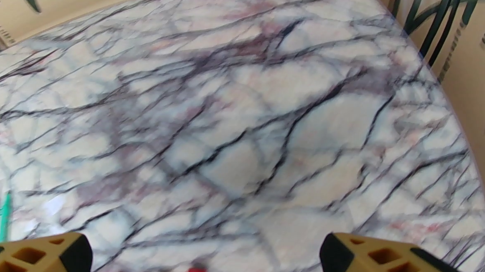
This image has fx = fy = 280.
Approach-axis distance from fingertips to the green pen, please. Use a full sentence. Moving straight along its axis, the tool tip reaches the level of the green pen after 113 mm.
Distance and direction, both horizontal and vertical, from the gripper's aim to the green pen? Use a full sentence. In the plane at right angles to the fingers, the tool must move to align with the green pen by 275 mm left and 173 mm down.
